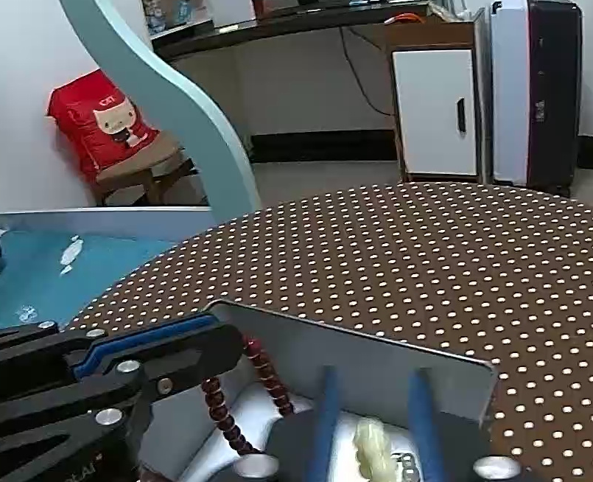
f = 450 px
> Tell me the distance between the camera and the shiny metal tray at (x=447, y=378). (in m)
0.171 meters
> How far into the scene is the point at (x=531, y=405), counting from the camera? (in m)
0.203 meters
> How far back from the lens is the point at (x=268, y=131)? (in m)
2.547 meters
